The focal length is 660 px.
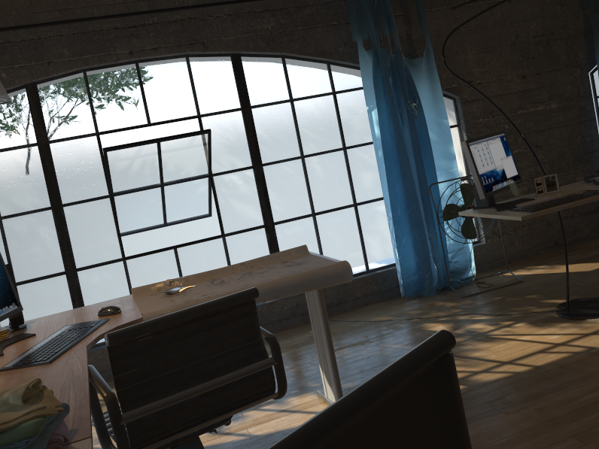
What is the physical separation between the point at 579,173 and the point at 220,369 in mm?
4356

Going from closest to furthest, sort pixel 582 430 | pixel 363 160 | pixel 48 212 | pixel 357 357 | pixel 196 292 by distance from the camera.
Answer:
pixel 582 430 < pixel 196 292 < pixel 357 357 < pixel 363 160 < pixel 48 212

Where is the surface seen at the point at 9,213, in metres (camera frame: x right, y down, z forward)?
(-8.04, -0.32, 18.50)

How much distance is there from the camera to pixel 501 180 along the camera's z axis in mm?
3502

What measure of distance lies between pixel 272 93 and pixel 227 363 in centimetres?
1586

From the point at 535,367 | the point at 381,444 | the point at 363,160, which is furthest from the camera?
the point at 363,160

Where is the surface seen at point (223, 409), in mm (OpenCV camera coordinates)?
(-233, 569, 2098)

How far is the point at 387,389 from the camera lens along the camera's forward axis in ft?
2.44

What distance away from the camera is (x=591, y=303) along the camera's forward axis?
3933 millimetres

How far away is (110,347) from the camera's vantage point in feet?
6.32

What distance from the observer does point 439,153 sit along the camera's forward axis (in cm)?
490

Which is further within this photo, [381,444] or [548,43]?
[548,43]

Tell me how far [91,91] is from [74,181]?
27.6ft

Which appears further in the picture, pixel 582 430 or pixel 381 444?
pixel 582 430

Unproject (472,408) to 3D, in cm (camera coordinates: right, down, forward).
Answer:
(75, 80, 295)

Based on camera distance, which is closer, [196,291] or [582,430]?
[582,430]

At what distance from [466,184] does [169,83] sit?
15038 millimetres

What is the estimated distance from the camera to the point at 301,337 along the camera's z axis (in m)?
4.47

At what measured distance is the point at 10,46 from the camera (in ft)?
13.4

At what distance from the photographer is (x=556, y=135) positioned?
540cm

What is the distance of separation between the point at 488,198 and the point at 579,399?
1.14 m

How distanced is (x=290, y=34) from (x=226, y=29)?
0.46 meters

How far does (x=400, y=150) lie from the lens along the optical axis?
470 cm
